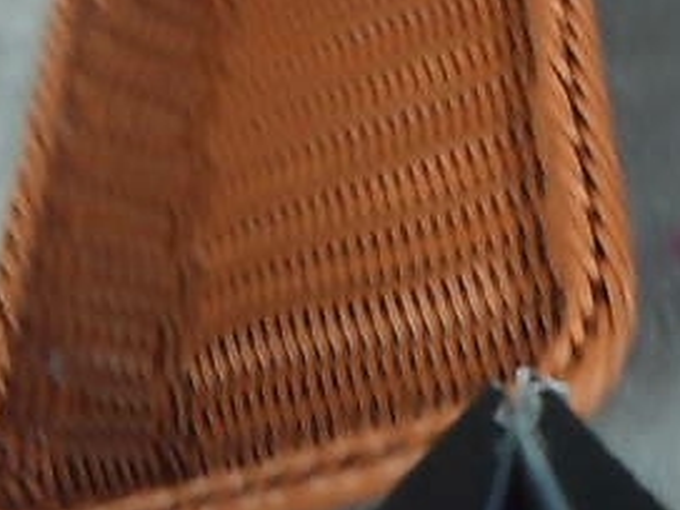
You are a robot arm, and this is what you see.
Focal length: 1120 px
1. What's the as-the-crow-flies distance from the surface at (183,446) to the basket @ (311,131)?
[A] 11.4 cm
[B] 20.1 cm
A
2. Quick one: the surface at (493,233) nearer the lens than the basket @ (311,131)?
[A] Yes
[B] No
A
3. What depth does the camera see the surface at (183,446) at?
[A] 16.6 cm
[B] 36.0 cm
B
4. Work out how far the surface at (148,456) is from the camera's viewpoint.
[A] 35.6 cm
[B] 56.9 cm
A
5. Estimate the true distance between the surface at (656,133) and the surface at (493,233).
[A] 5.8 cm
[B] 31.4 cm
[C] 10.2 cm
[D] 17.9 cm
A
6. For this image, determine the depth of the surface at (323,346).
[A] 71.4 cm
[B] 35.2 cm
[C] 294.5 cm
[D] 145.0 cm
B
